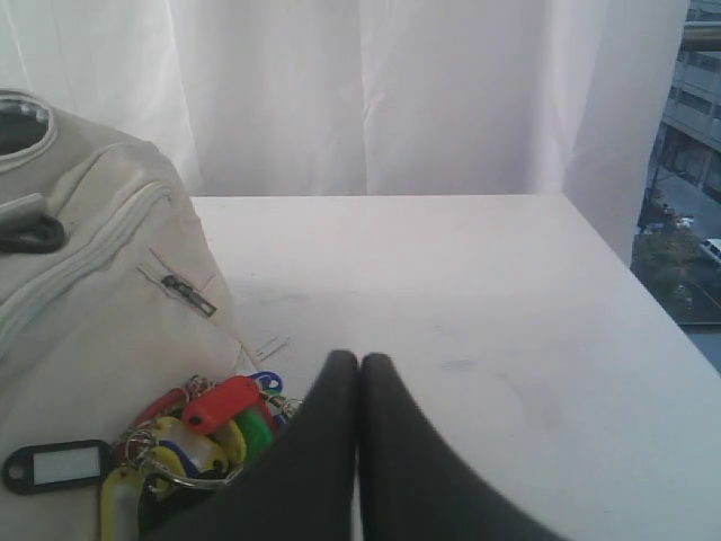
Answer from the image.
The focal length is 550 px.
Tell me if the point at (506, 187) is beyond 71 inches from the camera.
no

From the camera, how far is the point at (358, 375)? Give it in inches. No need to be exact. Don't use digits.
four inches

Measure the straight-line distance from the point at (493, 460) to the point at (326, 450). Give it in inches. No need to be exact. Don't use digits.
twelve inches

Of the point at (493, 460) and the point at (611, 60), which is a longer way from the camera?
the point at (611, 60)

